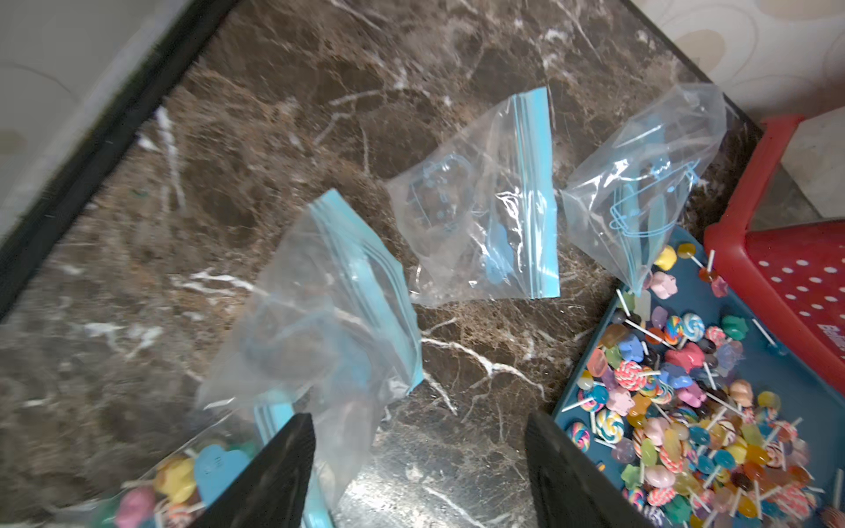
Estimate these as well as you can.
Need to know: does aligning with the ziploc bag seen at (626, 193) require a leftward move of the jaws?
no
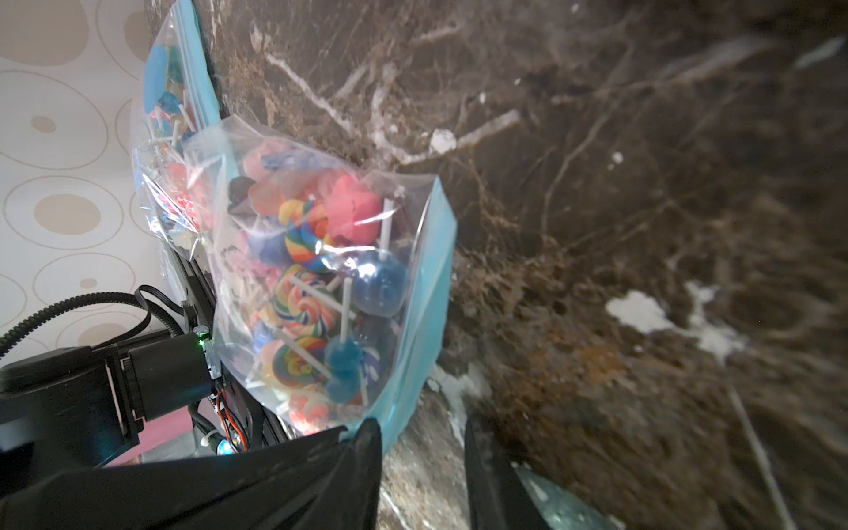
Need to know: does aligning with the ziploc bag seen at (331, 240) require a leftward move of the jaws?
yes
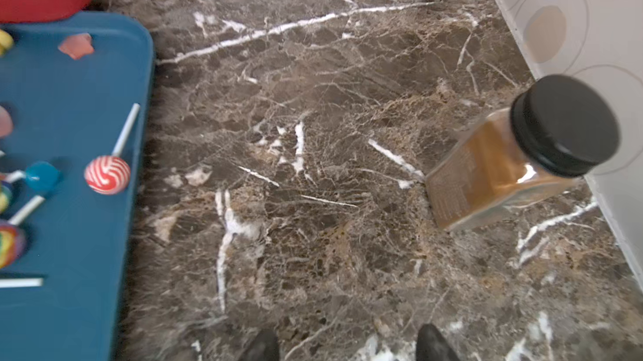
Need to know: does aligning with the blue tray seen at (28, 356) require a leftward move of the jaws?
yes
